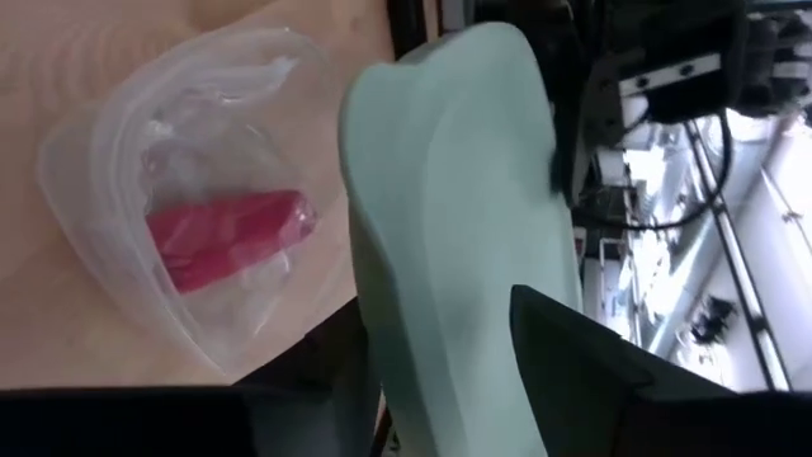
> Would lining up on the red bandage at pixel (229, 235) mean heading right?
No.
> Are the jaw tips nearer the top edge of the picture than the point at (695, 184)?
No.
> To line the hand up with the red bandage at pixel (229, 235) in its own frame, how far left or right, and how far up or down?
Left by 12.1 cm; down by 3.5 cm.
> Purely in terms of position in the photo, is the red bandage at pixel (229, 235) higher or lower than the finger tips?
Higher.
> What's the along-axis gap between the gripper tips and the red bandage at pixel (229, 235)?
13.6 cm.
